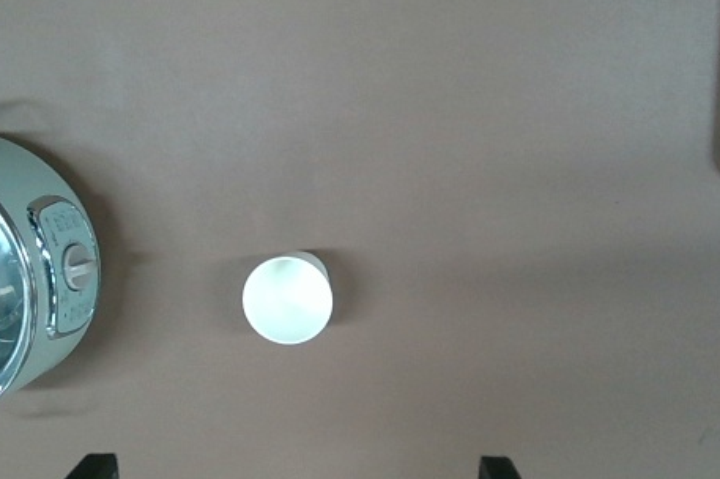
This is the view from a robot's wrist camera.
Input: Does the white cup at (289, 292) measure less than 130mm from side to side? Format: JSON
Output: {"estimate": true}
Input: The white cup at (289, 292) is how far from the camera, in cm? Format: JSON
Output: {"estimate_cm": 51.6}
